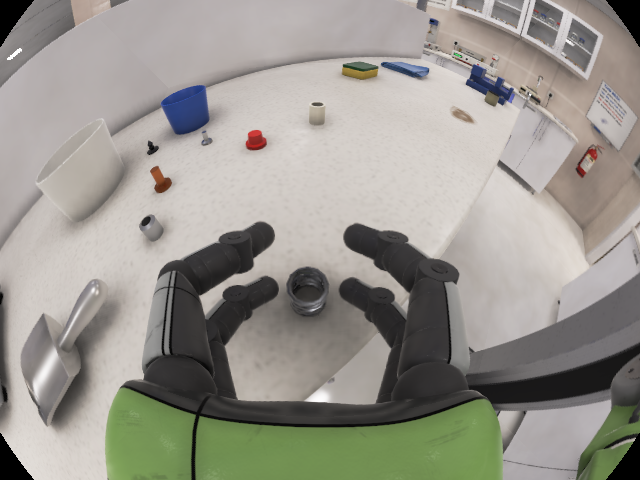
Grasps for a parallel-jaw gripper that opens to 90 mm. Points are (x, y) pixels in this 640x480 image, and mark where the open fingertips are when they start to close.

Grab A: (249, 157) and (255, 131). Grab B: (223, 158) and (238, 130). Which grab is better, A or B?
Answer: A

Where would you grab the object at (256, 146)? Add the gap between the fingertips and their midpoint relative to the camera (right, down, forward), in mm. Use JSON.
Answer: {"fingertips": [[249, 156], [262, 132]], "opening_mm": 57, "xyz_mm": [-81, -123, 261]}

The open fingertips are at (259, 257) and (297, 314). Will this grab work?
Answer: No

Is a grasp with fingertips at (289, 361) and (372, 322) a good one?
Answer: No

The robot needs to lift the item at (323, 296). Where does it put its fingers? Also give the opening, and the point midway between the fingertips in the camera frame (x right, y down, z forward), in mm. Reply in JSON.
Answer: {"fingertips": [[274, 297], [342, 296]], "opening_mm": 47, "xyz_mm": [-8, 40, 153]}

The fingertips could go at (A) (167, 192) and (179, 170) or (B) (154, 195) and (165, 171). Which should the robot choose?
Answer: B

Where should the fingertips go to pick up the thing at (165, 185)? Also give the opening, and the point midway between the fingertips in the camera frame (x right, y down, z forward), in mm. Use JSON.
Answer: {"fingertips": [[144, 196], [179, 169]], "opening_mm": 53, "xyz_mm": [-189, -69, 217]}

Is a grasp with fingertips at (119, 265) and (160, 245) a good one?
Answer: No

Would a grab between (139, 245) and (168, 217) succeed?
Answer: Yes

